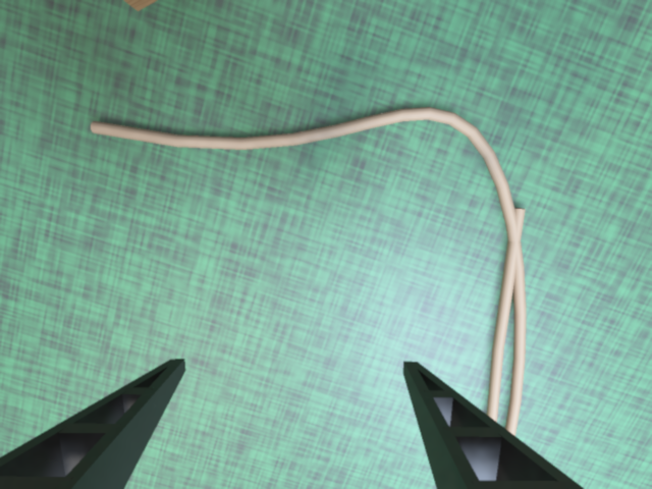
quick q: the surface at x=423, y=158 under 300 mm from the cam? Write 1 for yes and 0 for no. 1
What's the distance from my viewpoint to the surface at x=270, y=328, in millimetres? 225 mm.
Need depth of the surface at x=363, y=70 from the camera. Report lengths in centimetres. 19.3 cm.
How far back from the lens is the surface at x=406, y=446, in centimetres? 24.1 cm.
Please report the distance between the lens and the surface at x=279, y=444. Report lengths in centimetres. 24.2 cm.
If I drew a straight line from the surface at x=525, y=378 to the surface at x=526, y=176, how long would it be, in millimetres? 121 mm.
